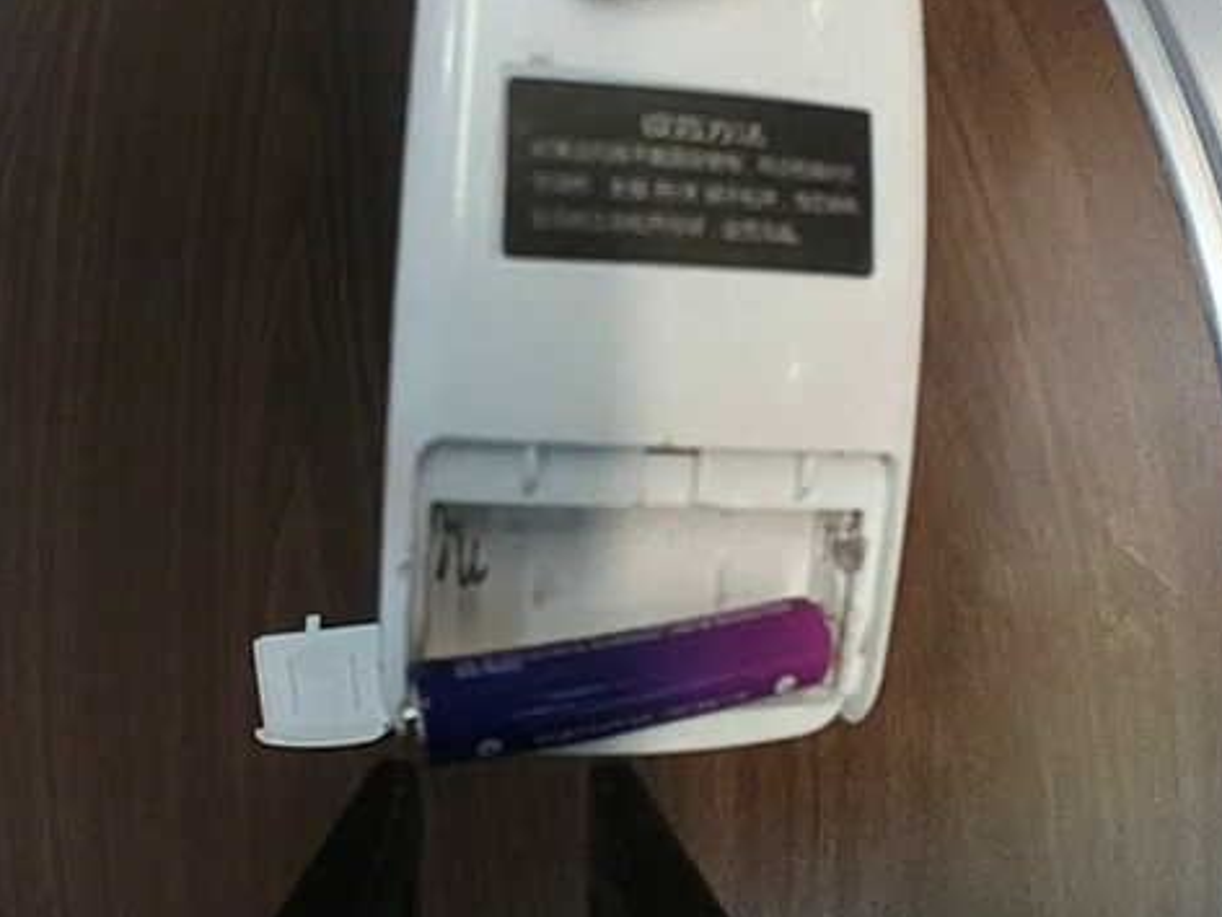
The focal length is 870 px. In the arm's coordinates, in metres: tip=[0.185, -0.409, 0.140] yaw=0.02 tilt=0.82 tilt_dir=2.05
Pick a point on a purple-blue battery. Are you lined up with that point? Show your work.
Purple-blue battery: pixel (560, 695)
Spot straight below the gripper: (718, 690)
Error right in the picture: about 0.014 m (as if seen from straight overhead; perspective puts the point's pixel left of the landing spot)
Error up in the picture: about 0.016 m
Picture right, in the arm's axes = (cos(yaw), sin(yaw)) = (cos(0.02), sin(0.02)) = (1.000, 0.020)
Picture up, in the arm's axes = (-sin(yaw), cos(yaw)) = (-0.020, 1.000)
Move = error right * picture right + error up * picture up = 0.014 * (1.000, 0.020) + 0.016 * (-0.020, 1.000) = (0.014, 0.016) m
Target = tip + move = (0.185, -0.409) + (0.014, 0.016) = (0.199, -0.393) m
Length of the move = sqrt(0.014^2 + 0.016^2) = 0.021 m
Lined up (within 0.02 m)? 0.021 >= 0.02, so no
